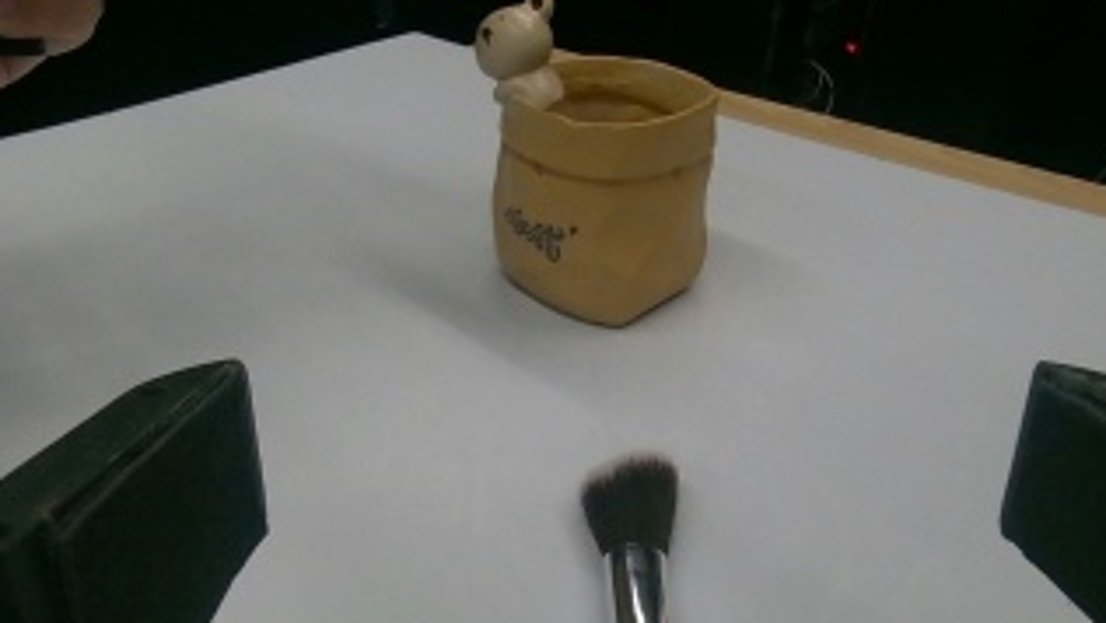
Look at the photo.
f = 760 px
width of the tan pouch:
3.0 in.
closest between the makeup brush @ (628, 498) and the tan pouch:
The makeup brush.
